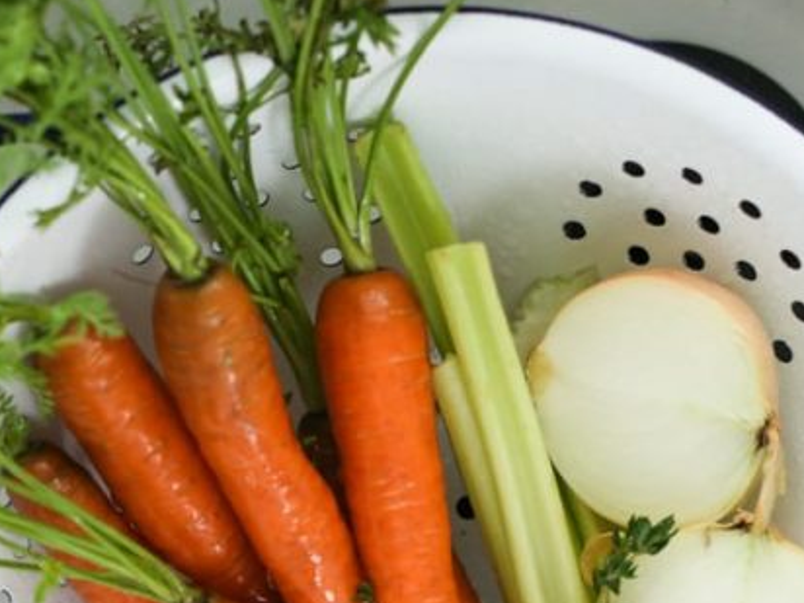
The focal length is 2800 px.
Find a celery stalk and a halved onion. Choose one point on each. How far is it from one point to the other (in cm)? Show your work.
Celery stalk: at (516, 477), depth ≈ 71.6 cm
Halved onion: at (658, 397), depth ≈ 69.2 cm
Offset across the image ≈ 3.9 cm
Depth offset = 71.6 - 69.2 = 2.4 cm
Straight-line distance = √(offset across the image² + depth offset²) = √(3.9² + 2.4²) = 4.6 cm
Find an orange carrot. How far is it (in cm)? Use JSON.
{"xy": [404, 523], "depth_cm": 70.8}
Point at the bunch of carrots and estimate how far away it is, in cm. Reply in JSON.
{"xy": [305, 582], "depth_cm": 71.2}
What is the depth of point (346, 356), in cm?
68.9
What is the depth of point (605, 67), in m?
0.67
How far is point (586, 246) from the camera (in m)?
0.73
